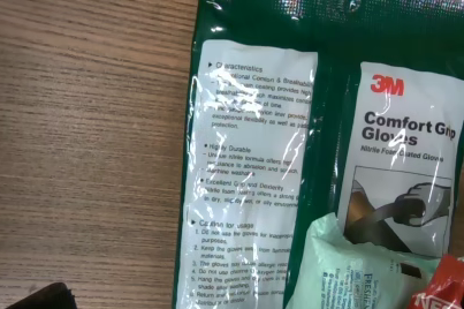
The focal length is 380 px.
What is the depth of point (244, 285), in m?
0.17
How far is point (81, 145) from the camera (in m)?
0.17
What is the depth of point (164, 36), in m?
0.17
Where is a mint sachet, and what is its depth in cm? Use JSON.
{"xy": [334, 286], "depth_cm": 14.2}
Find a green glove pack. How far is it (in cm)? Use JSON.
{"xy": [249, 171], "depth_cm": 16.5}
